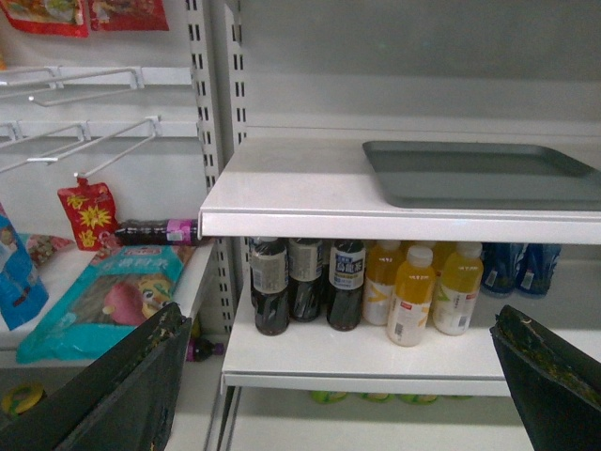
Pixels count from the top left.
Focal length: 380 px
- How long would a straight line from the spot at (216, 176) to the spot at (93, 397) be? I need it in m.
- 0.782 meters
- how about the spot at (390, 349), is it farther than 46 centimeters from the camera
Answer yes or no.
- yes
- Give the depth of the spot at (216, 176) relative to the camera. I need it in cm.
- 82.0 centimeters
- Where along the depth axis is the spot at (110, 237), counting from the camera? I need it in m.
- 0.828 meters
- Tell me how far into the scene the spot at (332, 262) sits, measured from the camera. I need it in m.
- 0.641 meters
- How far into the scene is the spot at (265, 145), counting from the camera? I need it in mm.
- 723 millimeters
